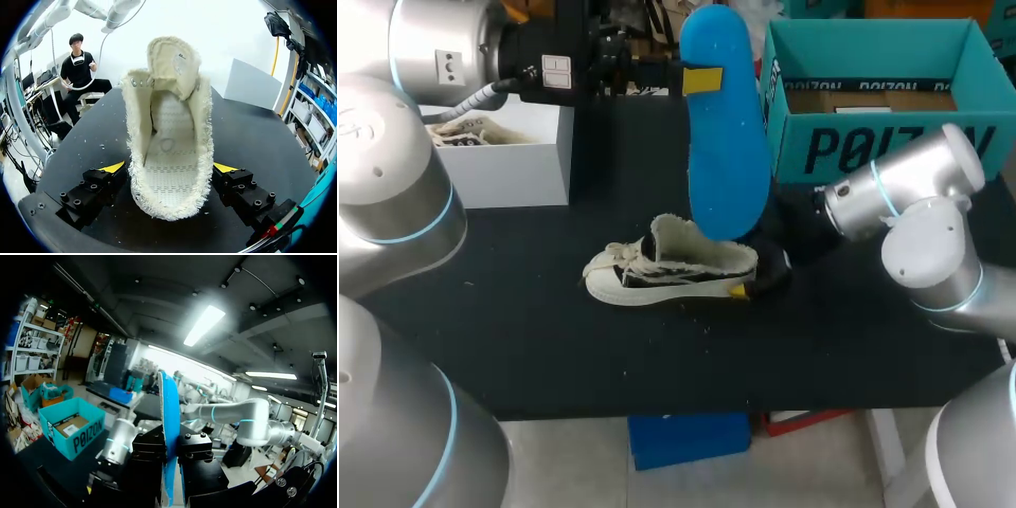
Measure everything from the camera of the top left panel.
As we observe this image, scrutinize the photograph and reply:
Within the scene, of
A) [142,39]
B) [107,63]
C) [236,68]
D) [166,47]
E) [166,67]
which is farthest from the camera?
[107,63]

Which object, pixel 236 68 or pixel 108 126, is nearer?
pixel 108 126

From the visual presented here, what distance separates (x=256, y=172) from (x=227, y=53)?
1.633 metres

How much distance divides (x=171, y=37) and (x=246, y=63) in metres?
0.283

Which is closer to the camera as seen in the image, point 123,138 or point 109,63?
point 123,138

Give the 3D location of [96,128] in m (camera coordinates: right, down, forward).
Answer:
(-0.133, 0.006, 0.173)

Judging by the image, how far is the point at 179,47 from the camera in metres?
0.121

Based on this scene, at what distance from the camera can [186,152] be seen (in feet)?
0.463

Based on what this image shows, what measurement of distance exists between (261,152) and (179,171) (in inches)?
6.79

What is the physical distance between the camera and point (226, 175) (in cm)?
7.0

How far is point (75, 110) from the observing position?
0.927m

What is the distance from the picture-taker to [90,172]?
2.61 inches

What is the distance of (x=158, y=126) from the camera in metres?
0.179

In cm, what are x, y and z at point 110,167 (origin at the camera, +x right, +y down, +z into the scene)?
(-5.4, 3.9, 8.7)

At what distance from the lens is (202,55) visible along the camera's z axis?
4.119 feet

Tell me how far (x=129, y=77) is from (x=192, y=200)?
0.128 metres

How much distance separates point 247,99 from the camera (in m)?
0.324

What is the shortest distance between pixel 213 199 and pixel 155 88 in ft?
0.583

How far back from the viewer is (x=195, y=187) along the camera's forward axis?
73 millimetres

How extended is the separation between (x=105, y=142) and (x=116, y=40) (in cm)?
169.1

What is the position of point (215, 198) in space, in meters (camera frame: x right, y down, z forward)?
(0.053, 0.083, 0.099)

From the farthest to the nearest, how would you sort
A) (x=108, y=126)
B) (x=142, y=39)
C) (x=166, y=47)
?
(x=142, y=39) → (x=108, y=126) → (x=166, y=47)
